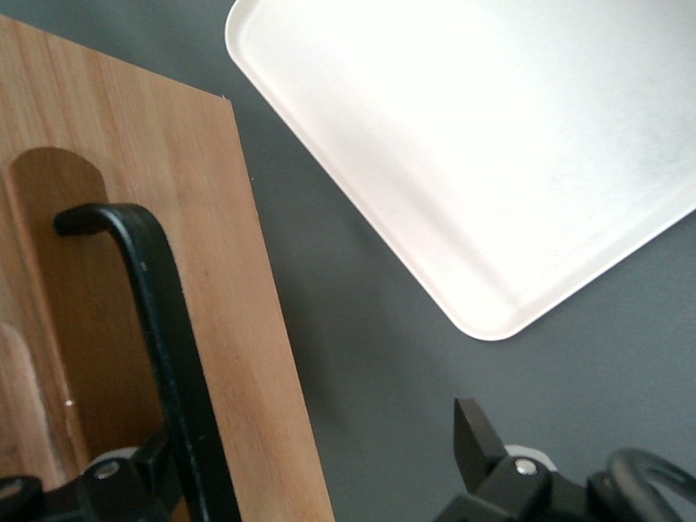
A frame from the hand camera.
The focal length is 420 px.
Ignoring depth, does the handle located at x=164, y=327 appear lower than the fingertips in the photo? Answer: No.
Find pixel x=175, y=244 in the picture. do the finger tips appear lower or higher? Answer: Lower.
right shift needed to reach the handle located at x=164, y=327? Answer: No.
